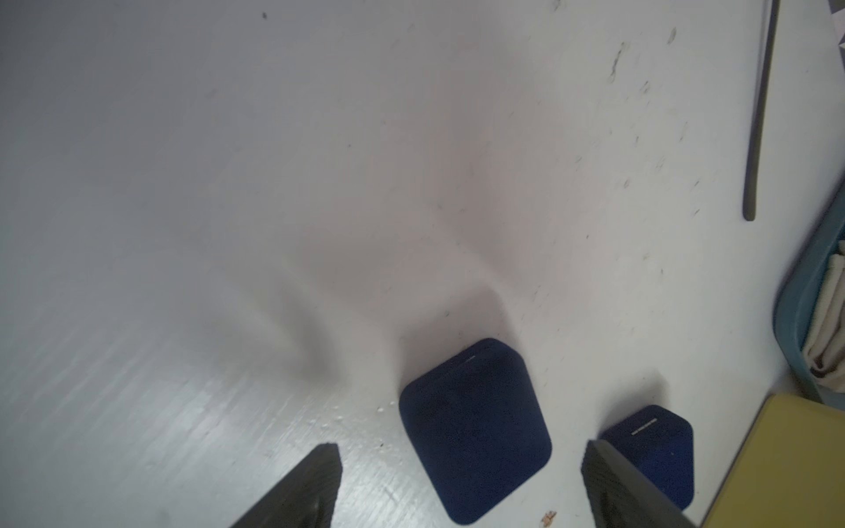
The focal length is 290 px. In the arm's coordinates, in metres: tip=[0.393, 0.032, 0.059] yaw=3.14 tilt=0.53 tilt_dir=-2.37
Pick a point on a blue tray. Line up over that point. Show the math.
Blue tray: pixel (796, 301)
Where the gripper would land: (425, 413)
Error right in the image ≈ 0.290 m
Error up in the image ≈ 0.024 m
Image right, in the arm's axes = (cos(yaw), sin(yaw)) = (cos(3.14), sin(3.14)) = (-1.000, 0.002)
Image up, in the arm's axes = (-sin(yaw), cos(yaw)) = (-0.002, -1.000)
Move = error right · image right + error up · image up = 0.290 · (-1.000, 0.002) + 0.024 · (-0.002, -1.000) = (-0.290, -0.023) m
New position = tip + move = (0.393, 0.032) + (-0.290, -0.023) = (0.103, 0.009) m
Length of the move = √((-0.290)² + (-0.023)²) = 0.291 m
Lined up before moving (within 0.02 m)? 0.291 ≥ 0.02, so no
